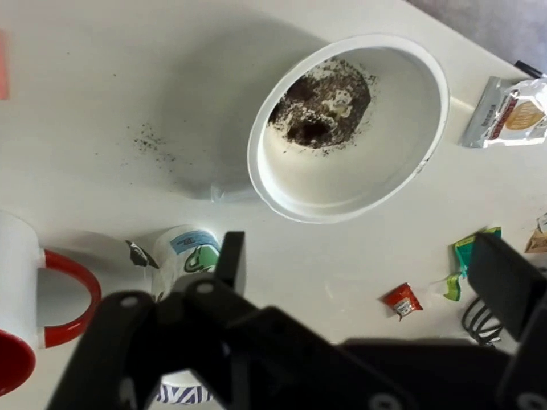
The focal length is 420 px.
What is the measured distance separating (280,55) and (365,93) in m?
0.080

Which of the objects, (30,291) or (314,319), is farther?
(314,319)

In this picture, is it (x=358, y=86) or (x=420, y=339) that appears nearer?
(x=358, y=86)

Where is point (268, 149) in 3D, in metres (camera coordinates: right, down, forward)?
(-0.004, -0.043, 0.326)

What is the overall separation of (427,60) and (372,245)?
245 millimetres

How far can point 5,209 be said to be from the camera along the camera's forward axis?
0.313 m

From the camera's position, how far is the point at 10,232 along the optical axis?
0.305 m

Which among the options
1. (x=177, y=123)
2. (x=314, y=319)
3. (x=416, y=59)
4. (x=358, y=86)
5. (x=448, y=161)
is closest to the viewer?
(x=416, y=59)

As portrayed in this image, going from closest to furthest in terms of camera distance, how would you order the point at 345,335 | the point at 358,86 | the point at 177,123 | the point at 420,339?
the point at 177,123 → the point at 358,86 → the point at 345,335 → the point at 420,339

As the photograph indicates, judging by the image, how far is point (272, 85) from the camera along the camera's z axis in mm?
309

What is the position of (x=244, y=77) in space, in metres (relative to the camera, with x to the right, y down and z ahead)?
(-0.021, -0.091, 0.299)

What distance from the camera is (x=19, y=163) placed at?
0.961 feet

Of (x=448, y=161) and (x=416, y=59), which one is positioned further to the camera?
(x=448, y=161)

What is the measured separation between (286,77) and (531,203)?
0.407 meters

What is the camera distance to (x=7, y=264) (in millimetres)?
282

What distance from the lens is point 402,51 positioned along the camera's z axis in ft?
0.873

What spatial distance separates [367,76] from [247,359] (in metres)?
0.279

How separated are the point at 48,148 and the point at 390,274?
399 mm

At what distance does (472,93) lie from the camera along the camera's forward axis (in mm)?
370

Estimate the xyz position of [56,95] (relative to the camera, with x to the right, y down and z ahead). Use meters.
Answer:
(-0.139, -0.070, 0.271)

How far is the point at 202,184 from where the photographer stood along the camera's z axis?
0.349m

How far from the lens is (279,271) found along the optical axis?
45.4cm

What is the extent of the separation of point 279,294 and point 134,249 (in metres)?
0.197
